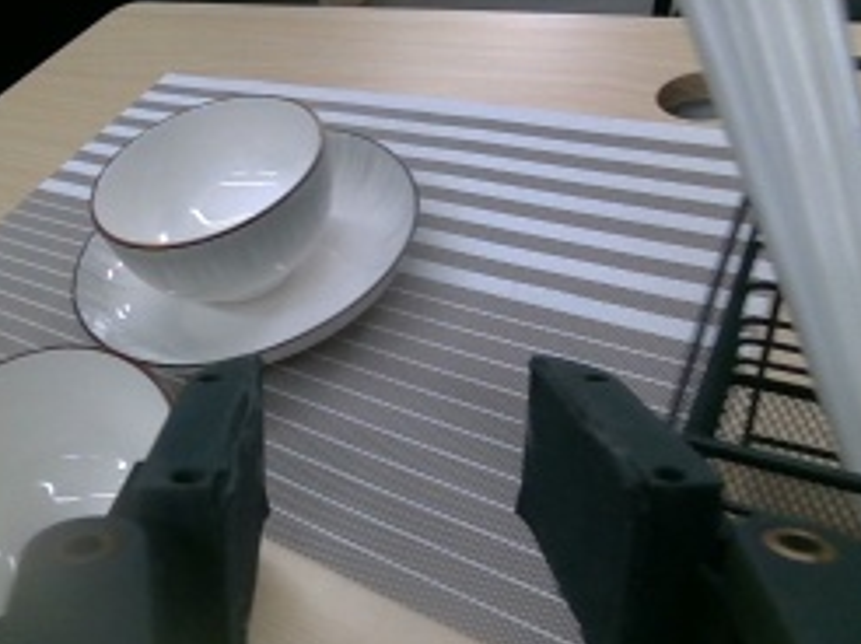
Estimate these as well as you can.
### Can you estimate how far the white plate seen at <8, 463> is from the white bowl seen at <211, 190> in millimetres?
179

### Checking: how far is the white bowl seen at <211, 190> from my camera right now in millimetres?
383

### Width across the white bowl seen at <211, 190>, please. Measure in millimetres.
114

